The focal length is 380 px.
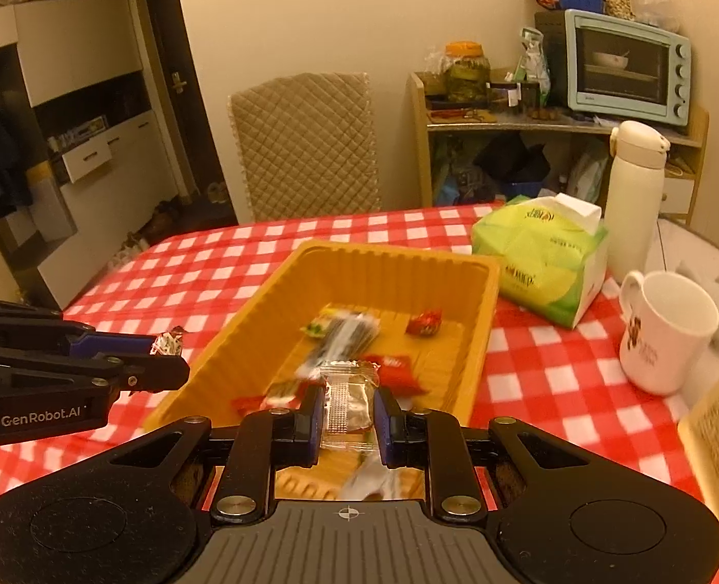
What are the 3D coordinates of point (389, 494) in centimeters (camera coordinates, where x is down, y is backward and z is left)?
(13.7, -23.4, -2.1)

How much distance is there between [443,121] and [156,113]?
8.925 feet

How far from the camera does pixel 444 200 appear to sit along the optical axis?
3.438ft

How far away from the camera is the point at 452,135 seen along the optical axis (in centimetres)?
121.1

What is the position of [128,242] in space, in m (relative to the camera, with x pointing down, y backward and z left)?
(-0.361, -2.341, 1.632)

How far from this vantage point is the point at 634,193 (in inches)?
12.96

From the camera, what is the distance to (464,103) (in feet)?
3.198

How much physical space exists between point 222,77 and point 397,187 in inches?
30.49

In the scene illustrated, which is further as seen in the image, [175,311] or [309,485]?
[175,311]

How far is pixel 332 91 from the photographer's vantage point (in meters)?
1.016

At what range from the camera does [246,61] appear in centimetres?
111.8

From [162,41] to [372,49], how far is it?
95.49 inches

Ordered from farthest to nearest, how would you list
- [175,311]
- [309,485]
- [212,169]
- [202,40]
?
[212,169] > [202,40] > [175,311] > [309,485]

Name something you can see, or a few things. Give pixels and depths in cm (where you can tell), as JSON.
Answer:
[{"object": "clear sachet", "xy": [348, 405]}, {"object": "tissue pack", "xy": [539, 261], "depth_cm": 34.0}, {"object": "mug", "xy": [667, 333], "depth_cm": 22.6}]

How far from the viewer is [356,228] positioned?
1.878 ft

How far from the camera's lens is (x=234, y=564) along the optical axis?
0.135 feet

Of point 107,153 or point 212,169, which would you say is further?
point 212,169

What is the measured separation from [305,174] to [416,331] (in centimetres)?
90.6
